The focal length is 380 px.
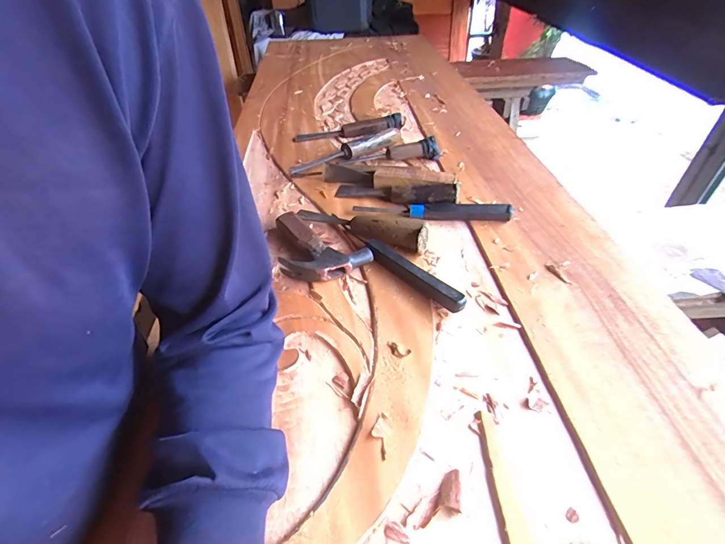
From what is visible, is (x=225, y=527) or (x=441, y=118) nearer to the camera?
(x=225, y=527)

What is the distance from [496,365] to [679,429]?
15.4 cm

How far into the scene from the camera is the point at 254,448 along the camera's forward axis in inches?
9.97

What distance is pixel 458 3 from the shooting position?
7.283 ft

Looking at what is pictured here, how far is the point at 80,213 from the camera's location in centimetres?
17.4

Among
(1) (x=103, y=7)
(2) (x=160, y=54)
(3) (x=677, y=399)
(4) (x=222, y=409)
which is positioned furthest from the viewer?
(3) (x=677, y=399)

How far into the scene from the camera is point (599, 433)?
325mm

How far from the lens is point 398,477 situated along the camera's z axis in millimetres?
302

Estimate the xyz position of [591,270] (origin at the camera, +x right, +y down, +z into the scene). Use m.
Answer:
(0.285, -0.002, 0.469)

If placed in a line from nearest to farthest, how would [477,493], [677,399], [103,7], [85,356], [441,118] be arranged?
[103,7], [85,356], [477,493], [677,399], [441,118]

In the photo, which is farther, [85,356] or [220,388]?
[220,388]

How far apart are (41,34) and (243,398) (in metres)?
0.226

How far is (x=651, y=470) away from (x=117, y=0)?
1.495ft

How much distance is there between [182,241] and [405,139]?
62.6 centimetres

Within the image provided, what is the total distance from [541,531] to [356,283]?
29.5 centimetres

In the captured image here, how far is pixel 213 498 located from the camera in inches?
8.87

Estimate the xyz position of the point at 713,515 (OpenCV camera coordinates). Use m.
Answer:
(0.258, 0.179, 0.277)

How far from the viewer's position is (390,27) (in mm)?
1479

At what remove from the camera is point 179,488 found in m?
0.225

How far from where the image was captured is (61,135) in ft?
0.520

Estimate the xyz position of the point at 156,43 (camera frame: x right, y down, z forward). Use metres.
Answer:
(-0.096, -0.106, 0.175)

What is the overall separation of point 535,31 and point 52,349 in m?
2.884

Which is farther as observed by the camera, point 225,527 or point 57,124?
point 225,527
